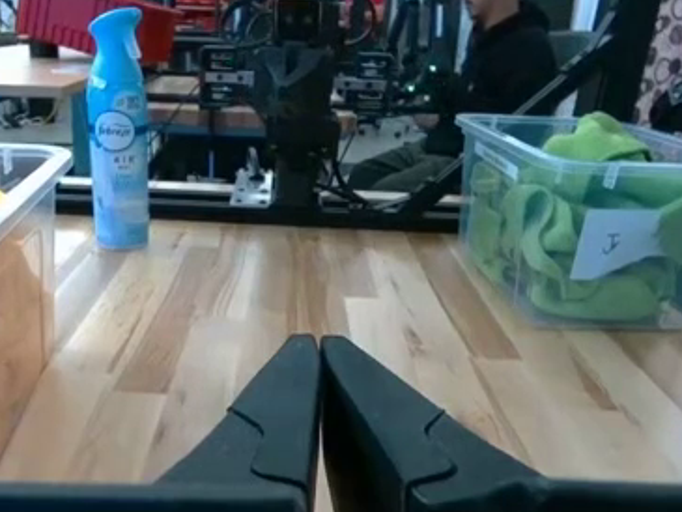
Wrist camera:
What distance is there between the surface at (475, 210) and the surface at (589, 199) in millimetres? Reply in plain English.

Looks like 176 mm.

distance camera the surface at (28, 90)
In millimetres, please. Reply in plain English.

Approximately 1356 mm.

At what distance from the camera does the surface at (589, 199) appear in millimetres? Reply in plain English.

About 512 mm.

